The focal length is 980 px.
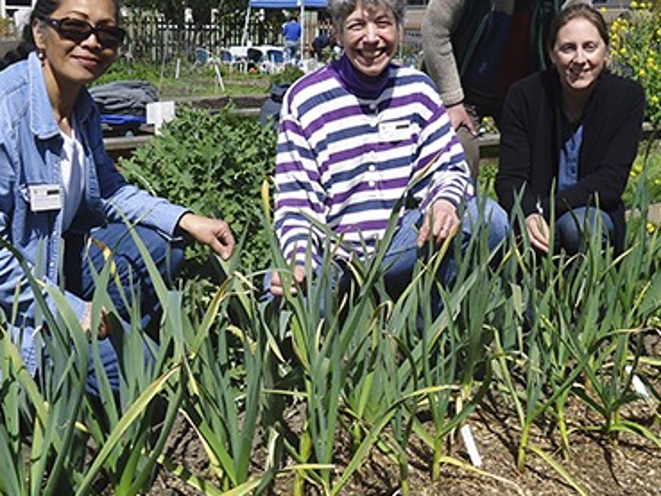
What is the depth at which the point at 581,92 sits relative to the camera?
131 inches

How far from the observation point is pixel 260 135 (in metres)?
3.58

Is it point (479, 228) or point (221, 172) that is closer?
point (479, 228)

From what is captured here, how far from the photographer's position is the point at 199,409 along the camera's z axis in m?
2.01

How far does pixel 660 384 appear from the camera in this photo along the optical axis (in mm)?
2935

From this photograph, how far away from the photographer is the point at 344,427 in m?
2.43

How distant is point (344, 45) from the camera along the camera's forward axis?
299cm

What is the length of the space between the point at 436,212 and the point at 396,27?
60cm

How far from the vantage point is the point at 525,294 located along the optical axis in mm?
2583

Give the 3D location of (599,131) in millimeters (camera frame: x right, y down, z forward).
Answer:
(928, -402, 3361)

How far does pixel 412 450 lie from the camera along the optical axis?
99.2 inches

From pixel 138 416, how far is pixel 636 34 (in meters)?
9.13

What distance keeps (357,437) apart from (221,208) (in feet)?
3.97

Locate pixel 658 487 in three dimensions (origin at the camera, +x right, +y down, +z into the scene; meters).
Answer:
(0.83, 0.61, 2.48)

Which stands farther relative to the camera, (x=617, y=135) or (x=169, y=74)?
(x=169, y=74)

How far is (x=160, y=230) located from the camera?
2.65 metres

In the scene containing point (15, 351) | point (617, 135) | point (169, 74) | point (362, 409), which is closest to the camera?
point (15, 351)

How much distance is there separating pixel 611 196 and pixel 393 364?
1495 millimetres

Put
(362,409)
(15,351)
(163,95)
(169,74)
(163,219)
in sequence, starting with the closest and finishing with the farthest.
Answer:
(15,351) → (362,409) → (163,219) → (163,95) → (169,74)

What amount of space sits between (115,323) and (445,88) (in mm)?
2094

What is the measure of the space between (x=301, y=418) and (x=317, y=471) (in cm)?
41

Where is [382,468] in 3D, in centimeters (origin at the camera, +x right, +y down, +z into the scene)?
(13, 54, 241)

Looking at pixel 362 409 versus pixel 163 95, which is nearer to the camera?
pixel 362 409
